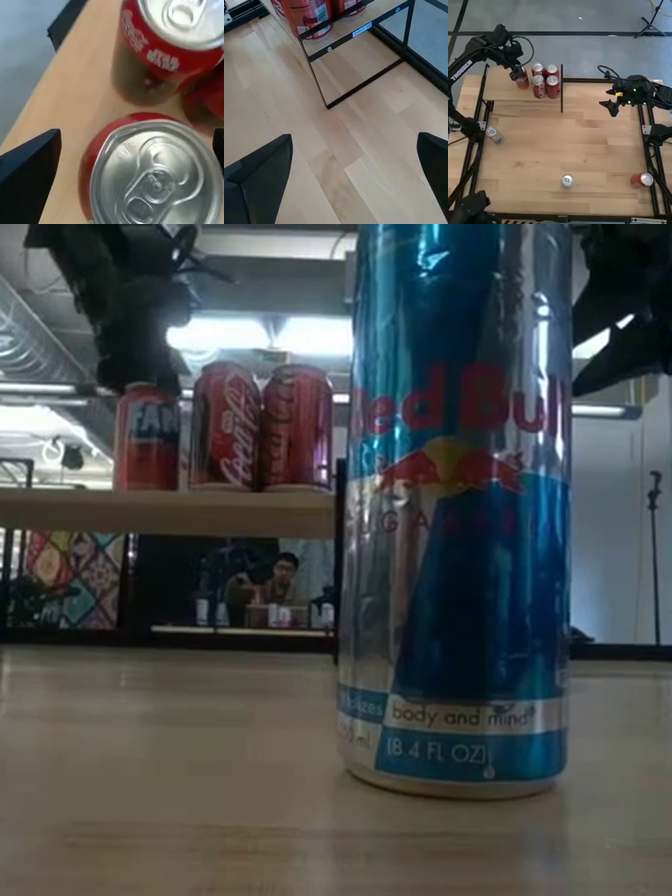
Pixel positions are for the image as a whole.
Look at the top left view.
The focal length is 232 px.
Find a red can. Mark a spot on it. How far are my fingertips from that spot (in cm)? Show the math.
Where the fingertips would meet: at (134, 138), depth ≈ 11.0 cm
Red can: at (150, 174), depth ≈ 8.8 cm
Forward = object depth - fingertip depth = 8.8 - 11.0 = -2.2 cm
Right of the fingertips ≈ 0.4 cm
Down from the fingertips ≈ 1.0 cm
Total distance = √(forward² + right² + down²) = √((-2.2)² + 0.4² + 1.0²) = 2.4 cm
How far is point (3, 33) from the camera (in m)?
1.271
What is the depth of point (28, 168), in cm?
7.6
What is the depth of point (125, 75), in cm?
16.1
